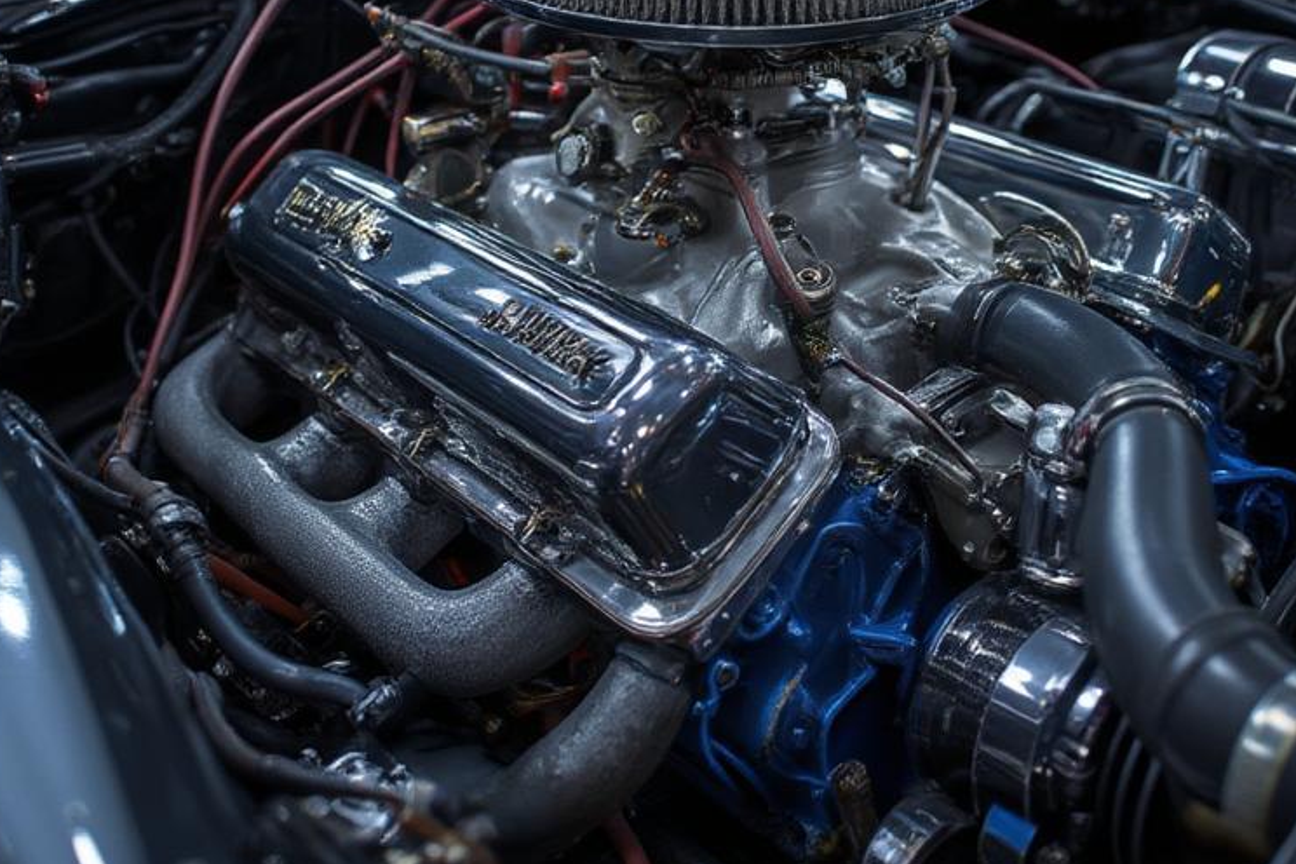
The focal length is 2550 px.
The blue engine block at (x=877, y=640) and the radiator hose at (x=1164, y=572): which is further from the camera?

The blue engine block.

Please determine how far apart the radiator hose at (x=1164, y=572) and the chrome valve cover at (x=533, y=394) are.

Approximately 36 cm.

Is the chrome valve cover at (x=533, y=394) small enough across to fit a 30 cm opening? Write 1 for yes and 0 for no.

1

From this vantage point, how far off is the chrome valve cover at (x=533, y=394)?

Approximately 142 cm.

